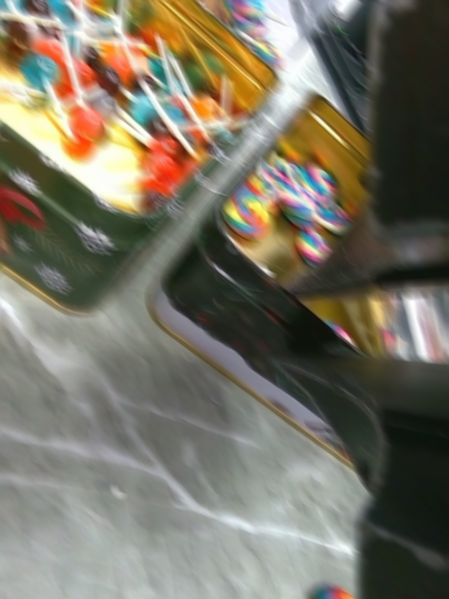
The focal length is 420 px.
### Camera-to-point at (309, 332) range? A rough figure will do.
143 mm

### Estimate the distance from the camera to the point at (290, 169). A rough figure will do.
249 mm

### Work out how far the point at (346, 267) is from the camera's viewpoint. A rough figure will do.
86 mm

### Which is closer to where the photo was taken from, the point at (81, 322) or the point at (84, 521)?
the point at (84, 521)

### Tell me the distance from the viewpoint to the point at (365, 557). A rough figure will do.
34 mm

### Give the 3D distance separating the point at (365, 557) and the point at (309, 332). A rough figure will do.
110 mm

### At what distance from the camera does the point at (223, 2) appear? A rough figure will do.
292 mm

